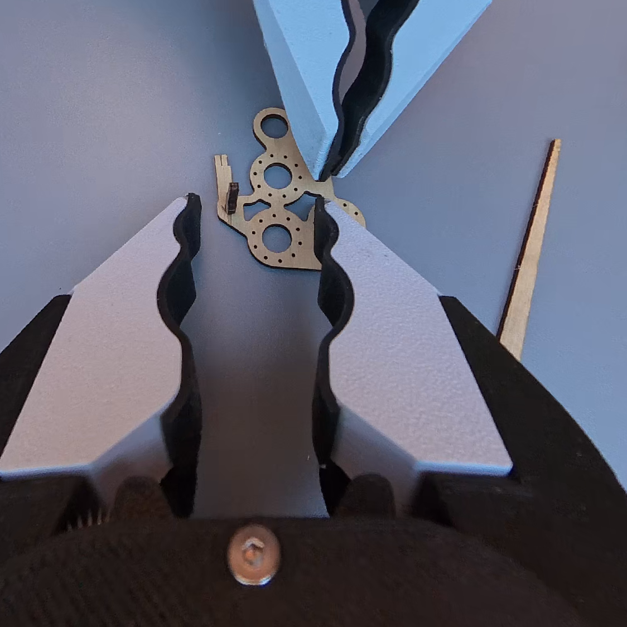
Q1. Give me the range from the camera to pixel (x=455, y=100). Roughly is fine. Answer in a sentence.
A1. Along the camera's viewing axis, pixel (x=455, y=100) is 18 cm out.

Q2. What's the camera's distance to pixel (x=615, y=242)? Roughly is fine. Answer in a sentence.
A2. Along the camera's viewing axis, pixel (x=615, y=242) is 18 cm out.

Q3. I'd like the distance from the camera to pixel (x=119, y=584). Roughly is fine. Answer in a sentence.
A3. From where the picture was taken, pixel (x=119, y=584) is about 5 cm away.

